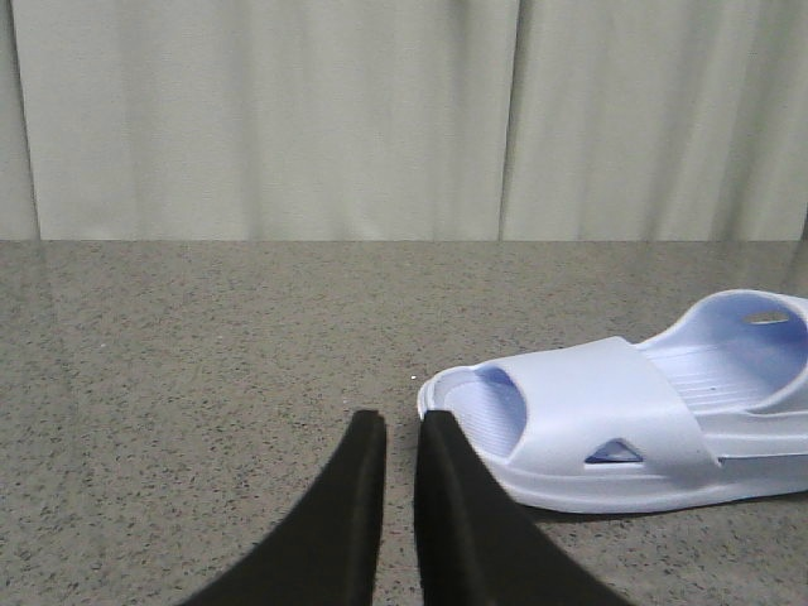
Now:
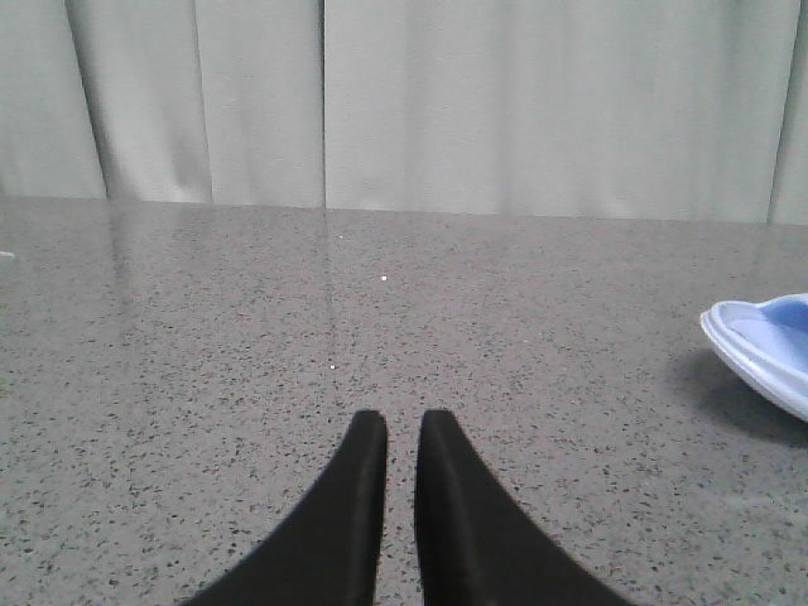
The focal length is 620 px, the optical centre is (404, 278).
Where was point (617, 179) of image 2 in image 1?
[366, 202]
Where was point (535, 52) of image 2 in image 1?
[274, 73]
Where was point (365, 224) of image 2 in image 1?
[89, 262]
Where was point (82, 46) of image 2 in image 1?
out of view
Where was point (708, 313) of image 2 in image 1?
[424, 389]
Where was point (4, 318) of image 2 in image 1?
out of view
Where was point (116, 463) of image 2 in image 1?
out of view
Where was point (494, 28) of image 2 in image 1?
[226, 45]
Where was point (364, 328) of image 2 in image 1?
[69, 428]
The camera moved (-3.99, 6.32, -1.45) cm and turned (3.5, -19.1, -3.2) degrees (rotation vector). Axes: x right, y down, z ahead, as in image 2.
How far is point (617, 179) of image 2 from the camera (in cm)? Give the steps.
In image 1: (366, 202)
Lens distortion: small
Without the rotation = (366, 202) rotated by (-3.5, 19.1, 3.2) degrees = (580, 242)
Parallax in y = 242 - 179 = 63 px
Pixels from centre = 242 - 278 = -36 px
Depth = (focal length × move down - pixels from centre × move ahead) / parallax = (620 × 6.32 - (-36) × (-1.45)) / 63 = (3918.4 - 52.2) / 63 = 3866.2 / 63 = 61.4 cm
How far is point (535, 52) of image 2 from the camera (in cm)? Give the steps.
In image 1: (274, 73)
Lens distortion: small
Without the rotation = (274, 73) rotated by (-3.5, 19.1, 3.2) degrees = (494, 115)
Parallax in y = 115 - 52 = 63 px
Pixels from centre = 115 - 278 = -163 px
Depth = (focal length × move down - pixels from centre × move ahead) / parallax = (620 × 6.32 - (-163) × (-1.45)) / 63 = (3918.4 - 236.35) / 63 = 3682.05 / 63 = 58.4 cm
